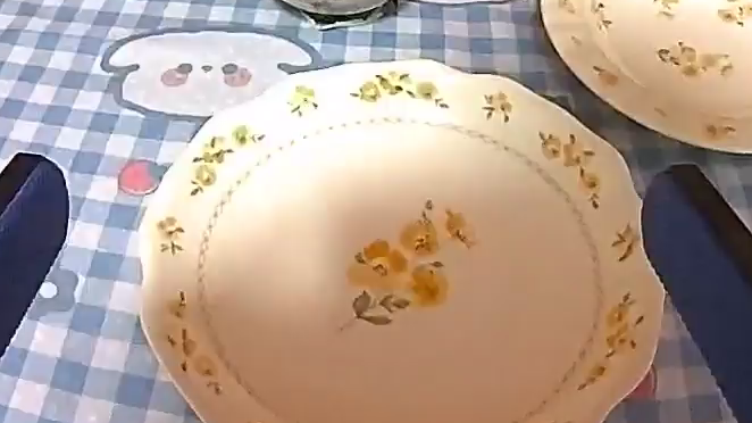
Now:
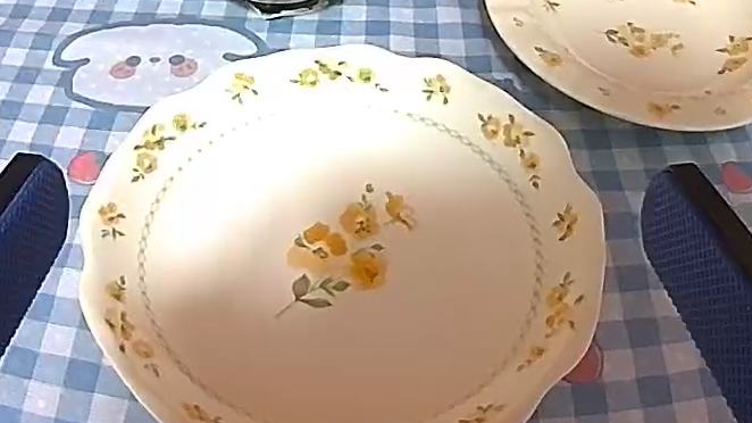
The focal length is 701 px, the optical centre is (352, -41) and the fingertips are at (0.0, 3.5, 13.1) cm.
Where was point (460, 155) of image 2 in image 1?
[520, 173]
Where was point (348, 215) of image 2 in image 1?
[407, 232]
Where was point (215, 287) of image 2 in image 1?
[275, 303]
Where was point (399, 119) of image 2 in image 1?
[459, 136]
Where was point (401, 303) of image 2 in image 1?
[461, 320]
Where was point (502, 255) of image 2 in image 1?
[562, 273]
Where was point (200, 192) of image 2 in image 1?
[259, 206]
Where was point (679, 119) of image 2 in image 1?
[733, 141]
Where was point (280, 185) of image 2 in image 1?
[339, 200]
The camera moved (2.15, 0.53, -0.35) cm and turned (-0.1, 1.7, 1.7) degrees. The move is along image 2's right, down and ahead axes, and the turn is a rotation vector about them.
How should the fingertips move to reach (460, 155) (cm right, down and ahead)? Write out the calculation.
In image 1: (520, 173)
Lens distortion: too large to triangulate
Depth ≈ 32.3 cm
Right of the camera ≈ 5.2 cm
Down from the camera ≈ 9.3 cm
Offset = (right, down, depth) - fingertips = (5.2, 9.3, 32.3) - (0.0, 3.5, 13.1) = (5.2, 5.8, 19.2) cm
Between the fingers? no
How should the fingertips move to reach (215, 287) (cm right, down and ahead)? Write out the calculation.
In image 1: (275, 303)
Lens distortion: too large to triangulate
Depth ≈ 26.5 cm
Right of the camera ≈ -5.7 cm
Down from the camera ≈ 13.6 cm
Offset = (right, down, depth) - fingertips = (-5.7, 13.6, 26.5) - (0.0, 3.5, 13.1) = (-5.7, 10.1, 13.4) cm
Between the fingers? no
